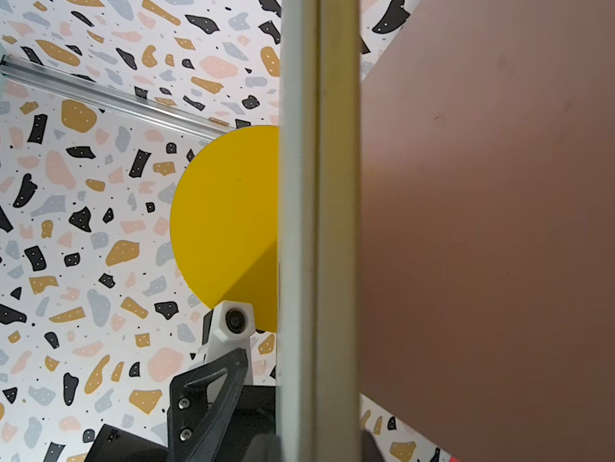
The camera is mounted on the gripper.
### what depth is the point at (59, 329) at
Depth: 76.5 centimetres.

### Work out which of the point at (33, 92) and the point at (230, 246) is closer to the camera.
Looks like the point at (230, 246).

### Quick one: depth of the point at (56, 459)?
I'd say 74.1 centimetres.

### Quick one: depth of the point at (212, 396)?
It's about 28.4 centimetres away.

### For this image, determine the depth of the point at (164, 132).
That's 82.4 centimetres.

